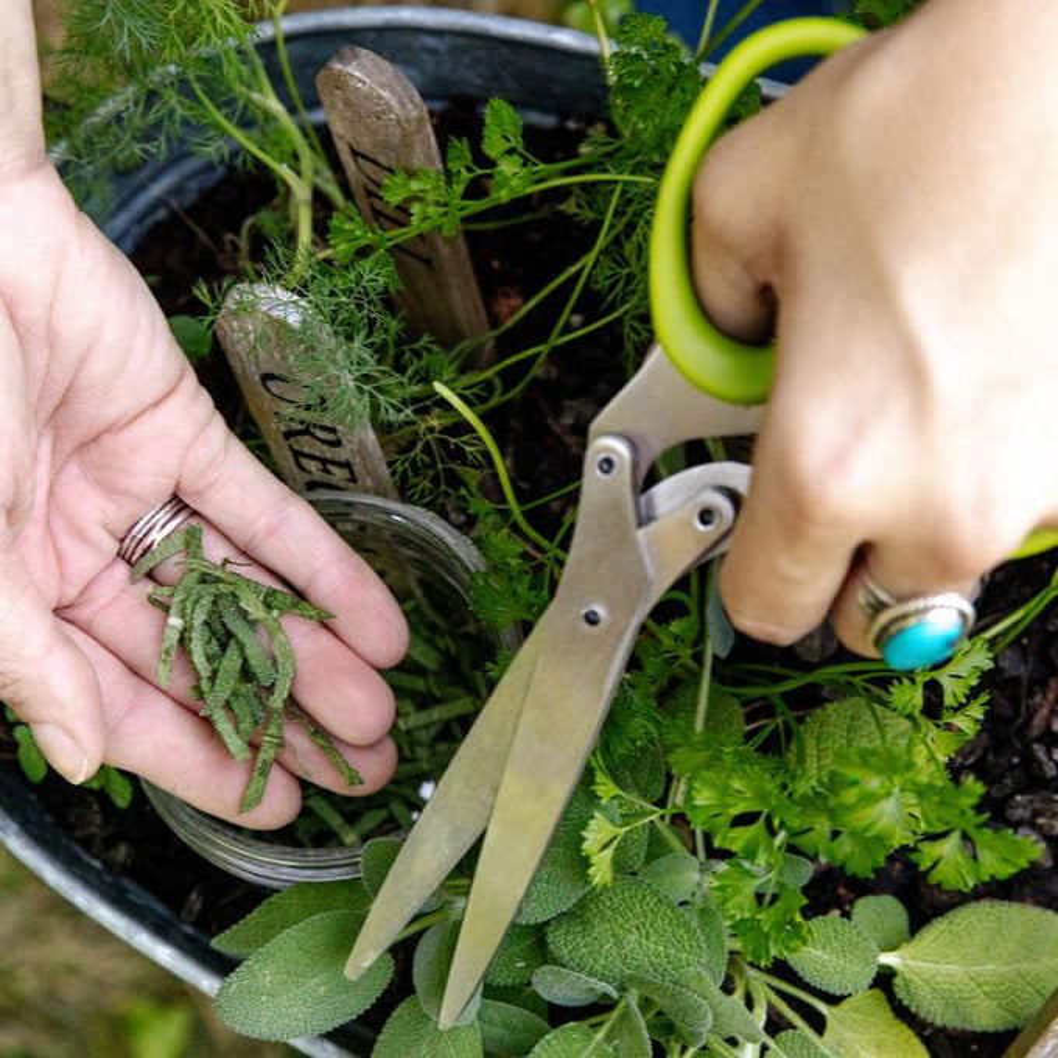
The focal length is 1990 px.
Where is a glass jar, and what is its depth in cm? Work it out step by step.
Location: (436, 604)
Edges: (243, 878), (442, 520)
Span in the image = sqrt((442 - 243)^2 + (878 - 520)^2) = 410 px
True span: about 10.0 cm
Depth = focal length * true span / span in the image = 1990 * 10.0 / 410 = 48.5 cm
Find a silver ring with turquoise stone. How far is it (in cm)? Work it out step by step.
Location: (914, 624)
Edges: (861, 607), (965, 635)
Span in the image = sqrt((965 - 861)^2 + (635 - 607)^2) = 108 px
True span: about 1.8 cm
Depth = focal length * true span / span in the image = 1990 * 1.8 / 108 = 33.2 cm
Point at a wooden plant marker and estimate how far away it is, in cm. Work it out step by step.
Location: (378, 151)
Edges: (344, 49), (487, 353)
Span in the image = sqrt((487 - 344)^2 + (353 - 49)^2) = 336 px
True span: about 7.9 cm
Depth = focal length * true span / span in the image = 1990 * 7.9 / 336 = 46.8 cm
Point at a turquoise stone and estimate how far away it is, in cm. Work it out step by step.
Location: (924, 641)
Edges: (884, 660), (963, 623)
Span in the image = sqrt((963 - 884)^2 + (660 - 623)^2) = 87 px
True span: about 1.5 cm
Depth = focal length * true span / span in the image = 1990 * 1.5 / 87 = 34.3 cm
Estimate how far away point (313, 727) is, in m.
0.49
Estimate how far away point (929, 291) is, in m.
0.31
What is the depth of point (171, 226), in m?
0.56
